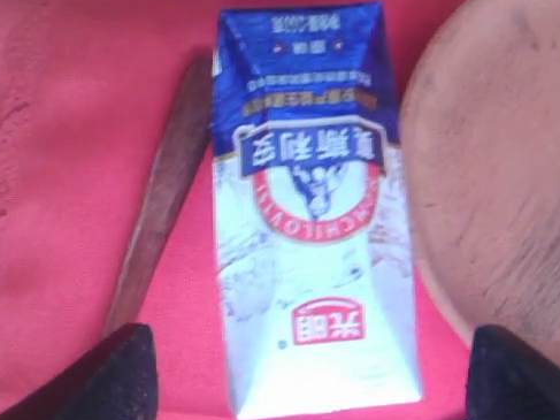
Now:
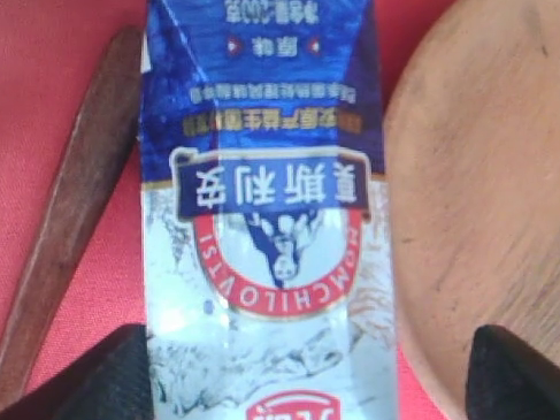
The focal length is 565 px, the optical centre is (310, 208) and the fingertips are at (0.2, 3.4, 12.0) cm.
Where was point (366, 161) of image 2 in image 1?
[382, 130]
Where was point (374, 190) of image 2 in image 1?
[390, 154]
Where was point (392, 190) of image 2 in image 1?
[411, 162]
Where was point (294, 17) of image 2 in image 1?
[322, 26]
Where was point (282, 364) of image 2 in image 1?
[318, 277]
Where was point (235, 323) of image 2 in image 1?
[282, 247]
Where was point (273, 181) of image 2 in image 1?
[309, 142]
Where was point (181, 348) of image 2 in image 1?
[243, 272]
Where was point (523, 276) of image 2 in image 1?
[534, 232]
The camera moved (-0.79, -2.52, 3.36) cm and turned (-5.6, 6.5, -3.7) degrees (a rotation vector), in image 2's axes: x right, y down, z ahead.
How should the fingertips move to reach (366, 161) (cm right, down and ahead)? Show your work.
In image 1: (382, 130)
Lens distortion: small
Corrected for the turn = (382, 130) rotated by (5.6, -6.5, 3.7) degrees = (325, 76)
Disparity in y = 76 - 161 = -85 px
Pixels from centre = 76 - 208 = -132 px
Depth = (focal length · move down - pixels from centre · move ahead) / disparity = (565 · (-2.52) - (-132) · 3.36) / (-85) = (-1423.8 - (-443.52)) / (-85) = -980.28 / (-85) = 11.5 cm
Right of the camera = (x - centre x) · depth / focal length = (366 - 310) · 11.5 / 565 = 1.1 cm
Down from the camera = (y - centre y) · depth / focal length = (161 - 208) · 11.5 / 565 = -1.0 cm
From the fingertips = (right, down, depth) - fingertips = (1.1, -1.0, 11.5) - (0.2, 3.4, 12.0) = (0.9, -4.4, -0.5) cm
Between the fingers? no
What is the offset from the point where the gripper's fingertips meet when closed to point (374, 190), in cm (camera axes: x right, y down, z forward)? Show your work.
In image 1: (390, 154)
Lens distortion: small
Corrected for the turn = (390, 154) rotated by (5.6, -6.5, 3.7) degrees = (331, 102)
Disparity in y = 102 - 190 = -88 px
Pixels from centre = 102 - 208 = -106 px
Depth = (focal length · move down - pixels from centre · move ahead) / disparity = (565 · (-2.52) - (-106) · 3.36) / (-88) = (-1423.8 - (-356.16)) / (-88) = -1067.64 / (-88) = 12.1 cm
Right of the camera = (x - centre x) · depth / focal length = (374 - 310) · 12.1 / 565 = 1.4 cm
Down from the camera = (y - centre y) · depth / focal length = (190 - 208) · 12.1 / 565 = -0.4 cm
From the fingertips = (right, down, depth) - fingertips = (1.4, -0.4, 12.1) - (0.2, 3.4, 12.0) = (1.2, -3.8, 0.1) cm
Between the fingers? no
